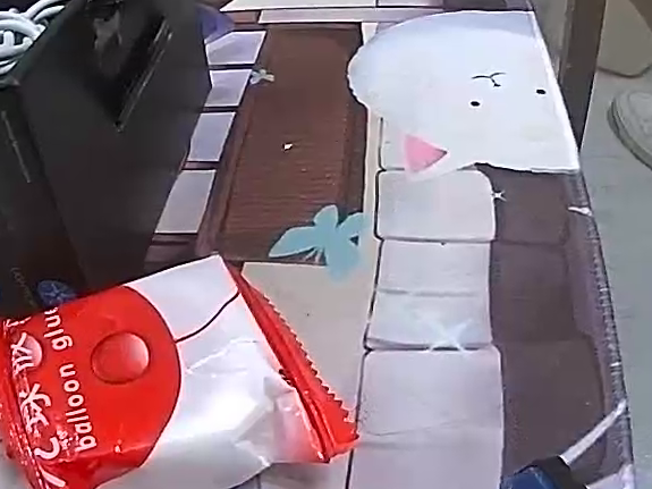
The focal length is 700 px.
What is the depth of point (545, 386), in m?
0.144
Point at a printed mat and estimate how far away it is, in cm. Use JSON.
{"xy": [441, 190], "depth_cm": 19.3}
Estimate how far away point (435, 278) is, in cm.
17.1
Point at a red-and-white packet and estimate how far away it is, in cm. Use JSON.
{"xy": [158, 394], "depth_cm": 13.2}
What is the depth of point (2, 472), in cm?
14.7
